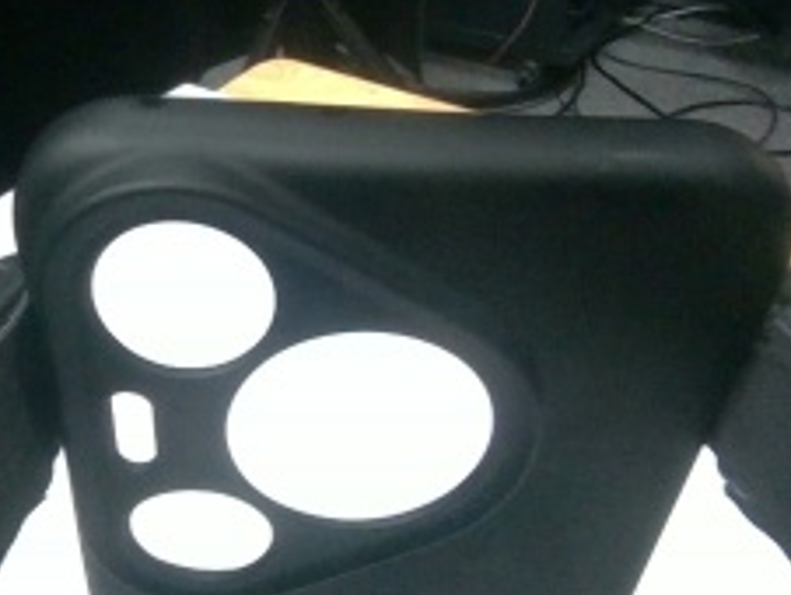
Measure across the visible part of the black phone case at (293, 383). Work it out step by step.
Actual size ≈ 7.3 cm
Edge pixels: (54, 383), (733, 383)
Size in pixels = 733 − 54 = 679 px
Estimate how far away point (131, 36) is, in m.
1.317
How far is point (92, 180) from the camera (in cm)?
7.1
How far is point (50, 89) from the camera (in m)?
1.212
